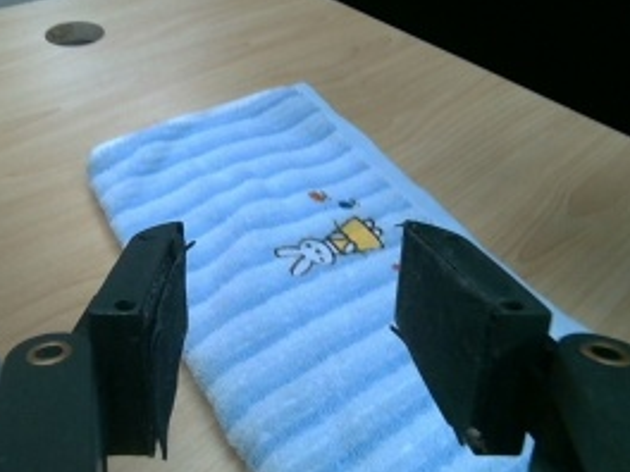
Query: Tell me how far into the scene point (63,191) sits, measured from the camera.
A) 28.2 cm
B) 13.3 cm
Result: A) 28.2 cm
Query: Along the viewing direction, how far away is point (204,234)?
A) 59.4 cm
B) 16.7 cm
C) 25.5 cm
D) 39.0 cm
Result: C) 25.5 cm
Query: If I'm looking through this camera, how far away is point (84,196)?
A) 28.1 cm
B) 56.0 cm
C) 14.1 cm
Result: A) 28.1 cm
Query: So how far away from us is point (583,239) in this picture?
A) 31.6 cm
B) 47.7 cm
Result: A) 31.6 cm
Query: Given 11 cm, is point (89,456) nearer the camera than that?
A) Yes
B) No
Result: A) Yes
